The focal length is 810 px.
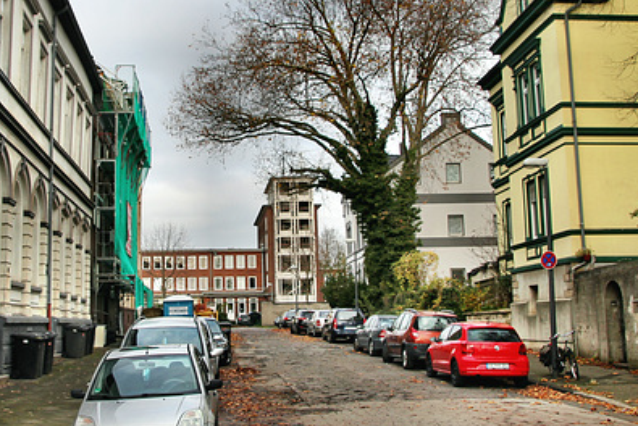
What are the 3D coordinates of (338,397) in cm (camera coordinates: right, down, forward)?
(37, 369, 1630)

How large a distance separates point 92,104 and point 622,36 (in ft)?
71.0

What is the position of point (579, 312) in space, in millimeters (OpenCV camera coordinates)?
(7086, 2710, 22890)

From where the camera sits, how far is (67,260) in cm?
2927

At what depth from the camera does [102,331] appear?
110 ft

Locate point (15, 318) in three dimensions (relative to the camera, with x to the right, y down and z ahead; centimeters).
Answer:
(-766, 268, 1985)

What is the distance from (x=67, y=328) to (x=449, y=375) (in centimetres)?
1286

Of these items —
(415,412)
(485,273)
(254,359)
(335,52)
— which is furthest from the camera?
(485,273)

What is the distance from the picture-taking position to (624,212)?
23.8 m

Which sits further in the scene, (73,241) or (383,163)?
(383,163)

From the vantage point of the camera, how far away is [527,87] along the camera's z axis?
2693 centimetres

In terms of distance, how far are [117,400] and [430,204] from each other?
51.4 m

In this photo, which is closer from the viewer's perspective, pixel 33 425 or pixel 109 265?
pixel 33 425

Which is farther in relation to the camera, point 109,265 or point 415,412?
point 109,265

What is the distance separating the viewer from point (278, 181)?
36.0 meters

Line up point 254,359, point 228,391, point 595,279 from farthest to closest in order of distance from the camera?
point 254,359 → point 595,279 → point 228,391

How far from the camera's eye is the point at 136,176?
4706 cm

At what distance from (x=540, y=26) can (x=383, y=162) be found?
11554mm

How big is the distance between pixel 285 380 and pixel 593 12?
14011 millimetres

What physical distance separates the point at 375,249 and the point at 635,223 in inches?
582

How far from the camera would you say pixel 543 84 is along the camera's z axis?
2526 cm

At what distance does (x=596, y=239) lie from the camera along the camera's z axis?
77.5 feet

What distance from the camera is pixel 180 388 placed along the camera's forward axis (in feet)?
31.6
